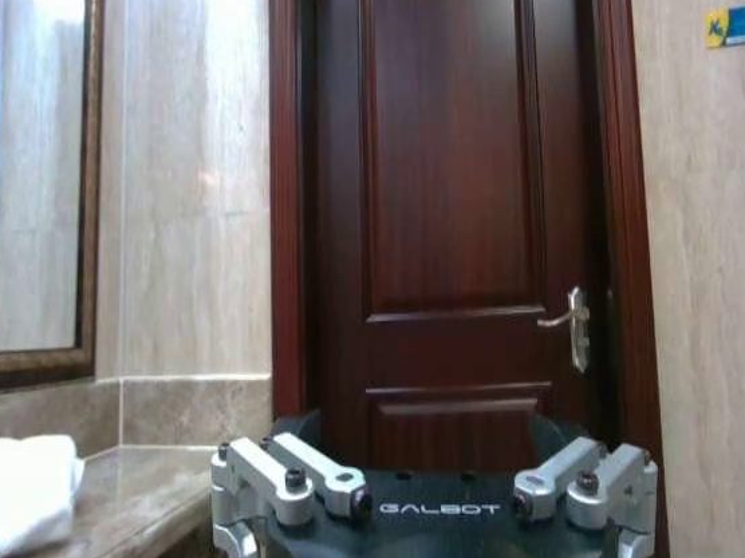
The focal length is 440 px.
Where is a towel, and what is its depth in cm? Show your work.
Position in the image: (18, 498)
Edge pixels: (26, 438), (26, 553)
Span in the image = 553 − 438 = 115 px
Physical span ≈ 14.1 cm
Distance = focal length × physical span / span in the image = 440 × 14.1 / 115 = 53.9 cm
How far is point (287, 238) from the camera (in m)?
0.979
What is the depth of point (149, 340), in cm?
102.8
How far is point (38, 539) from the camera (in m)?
0.520
